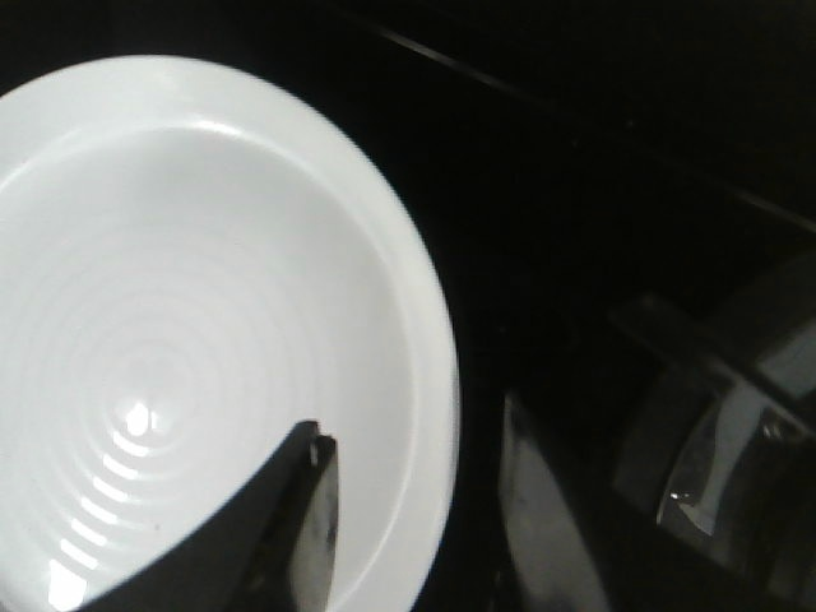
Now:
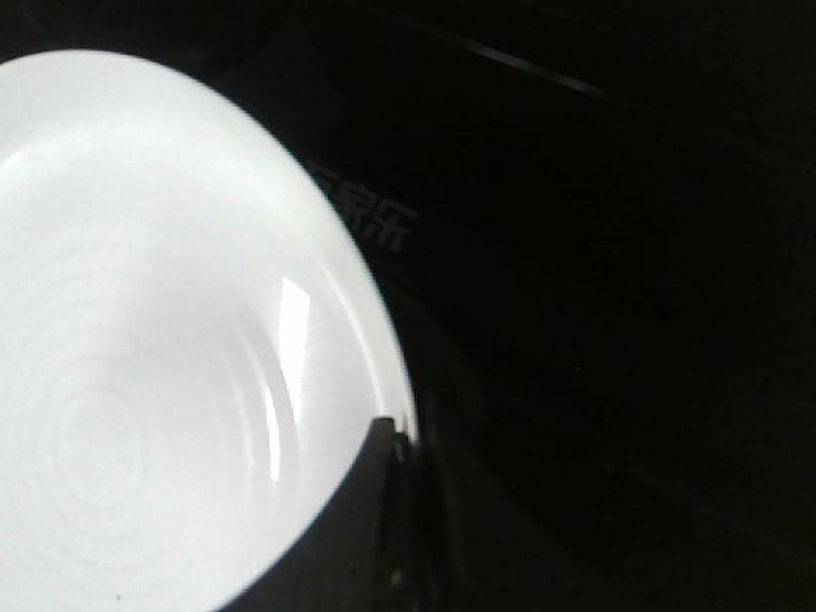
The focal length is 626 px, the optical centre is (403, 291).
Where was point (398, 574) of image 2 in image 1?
on the gripper
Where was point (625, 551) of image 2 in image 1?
out of view
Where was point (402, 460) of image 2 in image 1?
on the gripper
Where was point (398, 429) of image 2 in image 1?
on the gripper
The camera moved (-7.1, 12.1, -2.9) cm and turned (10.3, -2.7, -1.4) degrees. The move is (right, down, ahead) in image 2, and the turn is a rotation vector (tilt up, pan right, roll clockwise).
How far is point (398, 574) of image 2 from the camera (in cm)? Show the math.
Match in image 1: it moves with the camera, so can't triangulate
Depth ≈ 7.5 cm
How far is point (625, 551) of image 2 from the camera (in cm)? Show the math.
Match in image 1: out of view, so can't triangulate
Depth ≈ 16.8 cm
